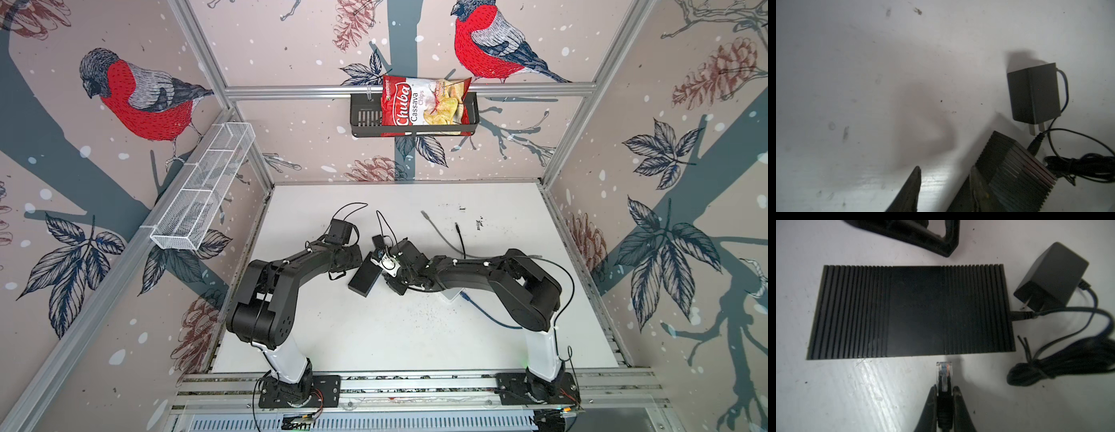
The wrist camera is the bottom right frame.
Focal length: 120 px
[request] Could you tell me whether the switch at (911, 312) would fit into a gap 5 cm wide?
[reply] no
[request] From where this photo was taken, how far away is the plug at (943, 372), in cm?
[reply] Close to 9 cm.
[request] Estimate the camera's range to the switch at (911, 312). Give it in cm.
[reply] It's about 11 cm away.
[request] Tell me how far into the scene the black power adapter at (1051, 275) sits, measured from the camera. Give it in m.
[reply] Approximately 0.10 m.
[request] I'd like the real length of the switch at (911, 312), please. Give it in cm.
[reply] I make the switch at (911, 312) about 18 cm.
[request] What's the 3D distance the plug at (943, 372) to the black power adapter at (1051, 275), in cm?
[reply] 11 cm or so.
